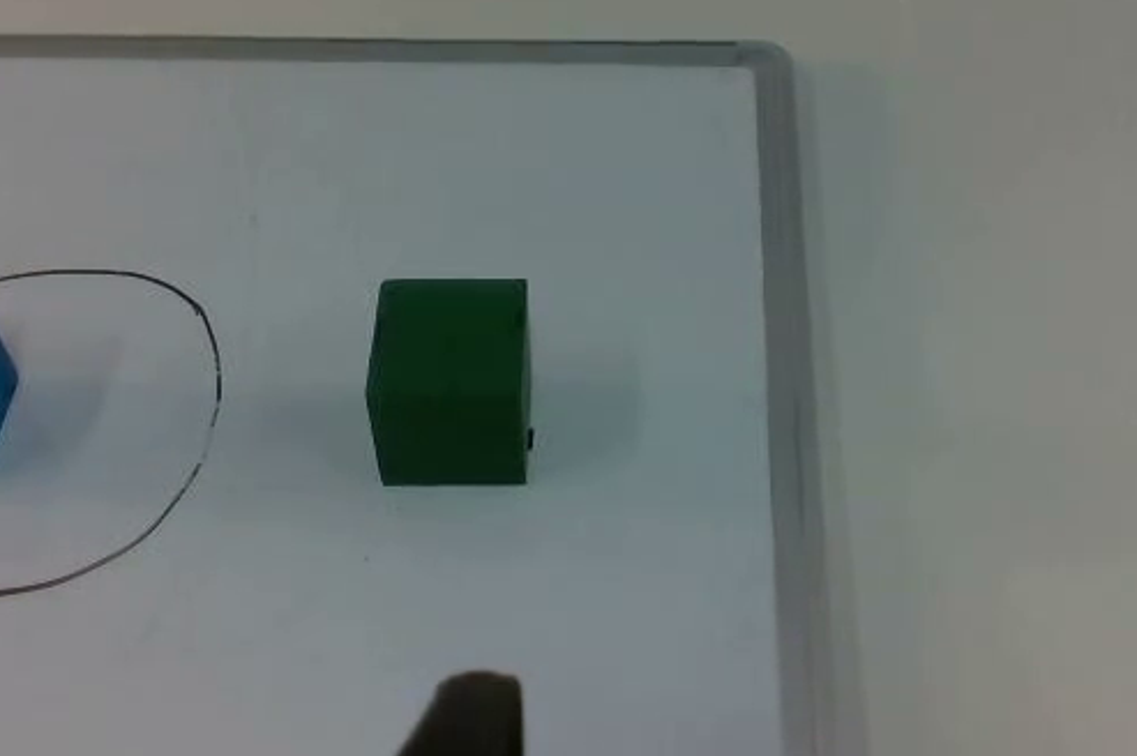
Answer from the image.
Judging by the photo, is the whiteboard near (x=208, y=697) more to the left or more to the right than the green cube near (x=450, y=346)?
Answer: left
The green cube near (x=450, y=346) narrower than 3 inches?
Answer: yes
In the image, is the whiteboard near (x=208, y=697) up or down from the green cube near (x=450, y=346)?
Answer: down
